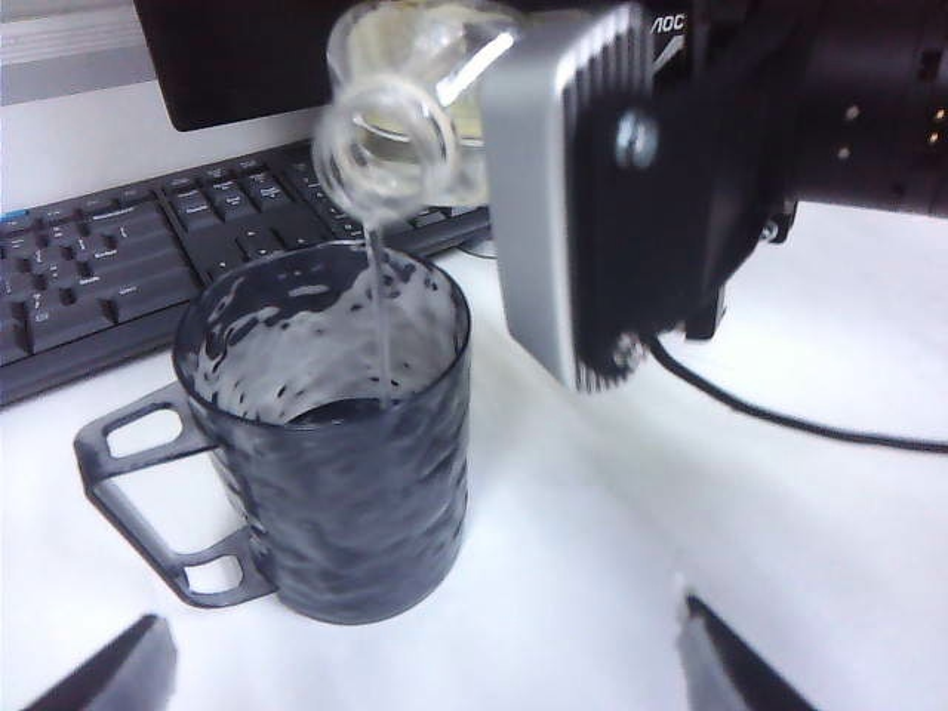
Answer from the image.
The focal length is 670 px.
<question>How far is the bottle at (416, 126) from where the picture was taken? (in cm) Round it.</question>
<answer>approx. 15 cm</answer>
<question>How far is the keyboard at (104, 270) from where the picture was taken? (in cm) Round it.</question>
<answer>approx. 31 cm</answer>
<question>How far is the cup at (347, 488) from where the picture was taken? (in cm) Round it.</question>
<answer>approx. 17 cm</answer>
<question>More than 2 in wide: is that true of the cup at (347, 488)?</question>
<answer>yes</answer>
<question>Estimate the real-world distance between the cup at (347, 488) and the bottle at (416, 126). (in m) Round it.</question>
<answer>approx. 0.09 m</answer>
